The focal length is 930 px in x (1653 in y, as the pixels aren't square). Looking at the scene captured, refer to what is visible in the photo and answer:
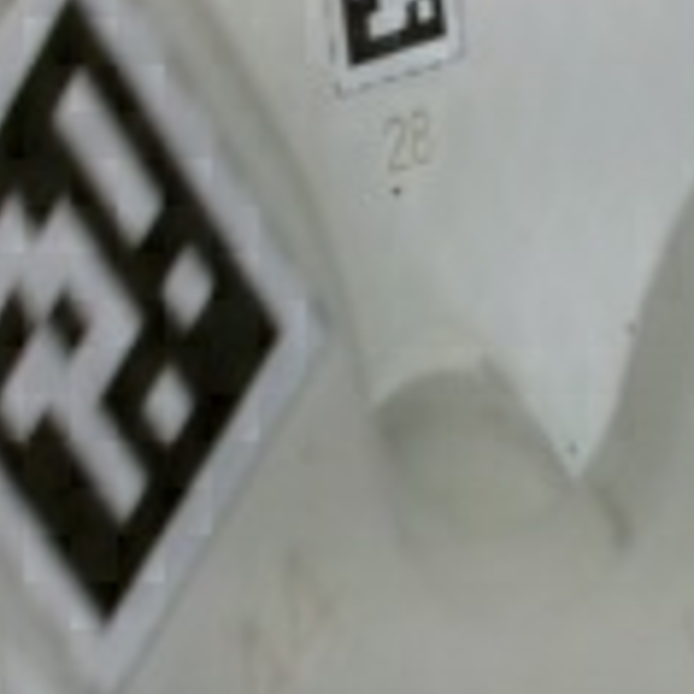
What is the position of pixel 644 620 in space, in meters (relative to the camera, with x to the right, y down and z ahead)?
(0.024, 0.012, 0.074)

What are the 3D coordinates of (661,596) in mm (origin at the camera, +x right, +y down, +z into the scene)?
(25, 11, 73)

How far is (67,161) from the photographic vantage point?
0.231ft

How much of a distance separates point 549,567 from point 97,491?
0.120 feet

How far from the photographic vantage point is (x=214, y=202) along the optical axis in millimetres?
71

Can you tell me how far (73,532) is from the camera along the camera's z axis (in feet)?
0.24

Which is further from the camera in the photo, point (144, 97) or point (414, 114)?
point (414, 114)

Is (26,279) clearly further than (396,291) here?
No

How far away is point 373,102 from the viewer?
0.631 ft

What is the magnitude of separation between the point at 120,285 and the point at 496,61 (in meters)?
0.13

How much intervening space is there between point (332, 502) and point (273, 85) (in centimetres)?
12.7

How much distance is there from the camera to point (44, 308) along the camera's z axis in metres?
0.07

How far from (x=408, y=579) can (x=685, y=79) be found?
0.13 m

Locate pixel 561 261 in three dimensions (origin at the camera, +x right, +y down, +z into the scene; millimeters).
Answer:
(44, -10, 189)

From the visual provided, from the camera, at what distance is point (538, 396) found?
19.1 centimetres

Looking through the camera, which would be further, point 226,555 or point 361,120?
point 361,120

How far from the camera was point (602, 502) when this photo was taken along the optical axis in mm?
78

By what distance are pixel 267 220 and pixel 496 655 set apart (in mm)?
27

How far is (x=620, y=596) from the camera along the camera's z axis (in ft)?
0.24

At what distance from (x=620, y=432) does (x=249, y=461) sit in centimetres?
3.3

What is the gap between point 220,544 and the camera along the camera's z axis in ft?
0.24
